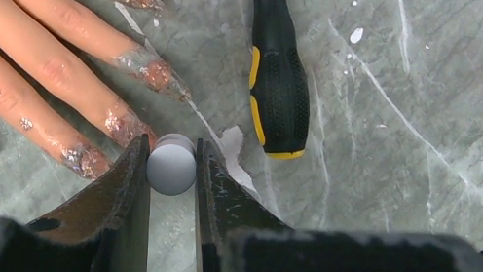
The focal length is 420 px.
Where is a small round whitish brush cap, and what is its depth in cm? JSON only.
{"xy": [170, 163], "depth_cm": 11.4}
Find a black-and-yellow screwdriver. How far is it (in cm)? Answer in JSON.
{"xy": [279, 104], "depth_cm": 17.7}
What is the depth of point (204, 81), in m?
0.196
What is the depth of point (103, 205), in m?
0.086
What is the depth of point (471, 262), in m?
0.034
